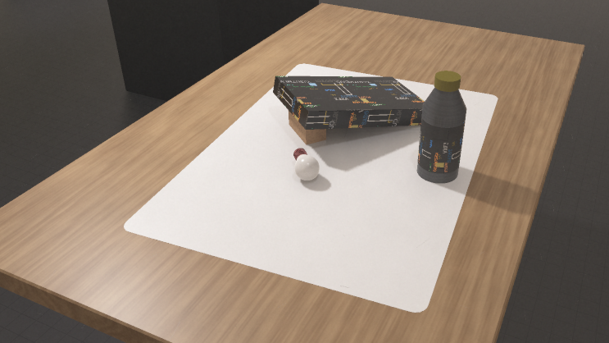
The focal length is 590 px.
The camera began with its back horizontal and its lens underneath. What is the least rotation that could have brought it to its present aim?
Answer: 56 degrees
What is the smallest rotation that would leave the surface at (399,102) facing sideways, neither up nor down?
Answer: 78 degrees
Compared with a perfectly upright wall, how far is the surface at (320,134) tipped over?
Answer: 0 degrees
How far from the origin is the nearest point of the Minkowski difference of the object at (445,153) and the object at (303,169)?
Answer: 12.5 cm
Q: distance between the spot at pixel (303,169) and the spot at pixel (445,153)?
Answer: 17.3 cm
